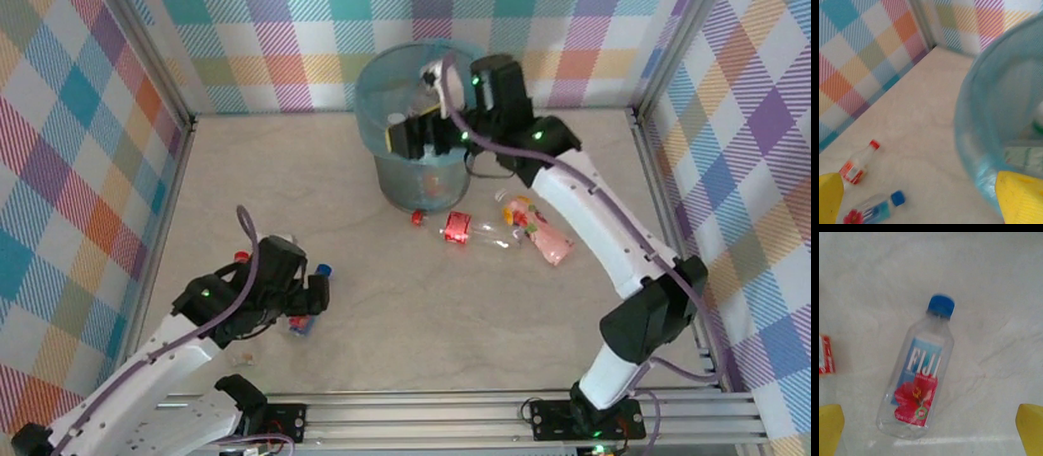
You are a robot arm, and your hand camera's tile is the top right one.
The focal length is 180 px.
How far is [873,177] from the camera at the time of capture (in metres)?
0.503

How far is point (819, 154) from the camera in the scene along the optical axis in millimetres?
627

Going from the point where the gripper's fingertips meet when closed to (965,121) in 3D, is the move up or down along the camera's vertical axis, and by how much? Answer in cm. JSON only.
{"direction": "up", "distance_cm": 2.6}

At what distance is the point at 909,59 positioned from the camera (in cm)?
78.1

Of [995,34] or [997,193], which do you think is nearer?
[997,193]

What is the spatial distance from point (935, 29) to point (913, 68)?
0.178 m

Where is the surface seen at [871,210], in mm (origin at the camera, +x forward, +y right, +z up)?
(420, -140, -234)

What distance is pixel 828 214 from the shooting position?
2.99 inches

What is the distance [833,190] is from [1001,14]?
537 mm

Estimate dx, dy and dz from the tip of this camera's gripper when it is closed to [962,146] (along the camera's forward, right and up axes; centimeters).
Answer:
(9.2, 3.7, 0.1)

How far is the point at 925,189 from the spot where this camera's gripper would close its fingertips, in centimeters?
37.7

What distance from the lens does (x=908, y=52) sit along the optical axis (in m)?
0.761

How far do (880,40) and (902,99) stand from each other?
9.16 inches

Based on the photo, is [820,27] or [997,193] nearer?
[997,193]

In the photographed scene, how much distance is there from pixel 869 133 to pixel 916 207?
0.971 ft

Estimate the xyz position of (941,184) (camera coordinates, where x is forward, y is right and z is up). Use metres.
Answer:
(0.432, 0.025, -0.170)

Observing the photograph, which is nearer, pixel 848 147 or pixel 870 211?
pixel 870 211

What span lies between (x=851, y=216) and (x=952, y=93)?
1.409 feet

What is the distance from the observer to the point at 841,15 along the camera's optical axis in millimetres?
536

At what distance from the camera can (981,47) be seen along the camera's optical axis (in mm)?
619

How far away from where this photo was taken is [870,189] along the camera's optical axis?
485 millimetres

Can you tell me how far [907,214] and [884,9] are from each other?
0.630 meters

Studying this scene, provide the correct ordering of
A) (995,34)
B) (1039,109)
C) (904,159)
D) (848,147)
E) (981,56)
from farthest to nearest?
(848,147) > (995,34) > (904,159) > (1039,109) > (981,56)

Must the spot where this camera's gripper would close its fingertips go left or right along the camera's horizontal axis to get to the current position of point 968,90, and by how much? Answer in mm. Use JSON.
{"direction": "right", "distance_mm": 45}

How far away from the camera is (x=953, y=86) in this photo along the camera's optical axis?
601mm

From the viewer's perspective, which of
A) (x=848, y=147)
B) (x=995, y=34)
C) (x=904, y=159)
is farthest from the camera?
(x=848, y=147)

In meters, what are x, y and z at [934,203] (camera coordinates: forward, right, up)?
(0.414, 0.007, -0.207)
